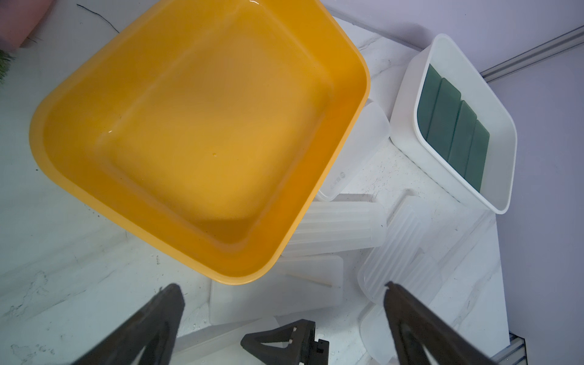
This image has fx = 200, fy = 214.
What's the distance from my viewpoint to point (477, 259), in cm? About 52.4 cm
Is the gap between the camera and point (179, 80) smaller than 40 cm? Yep
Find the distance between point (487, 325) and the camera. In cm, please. About 51.4 cm
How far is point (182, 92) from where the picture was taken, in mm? About 273 mm
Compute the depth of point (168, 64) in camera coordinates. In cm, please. About 26.3 cm
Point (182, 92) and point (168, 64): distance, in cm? About 3.5 cm
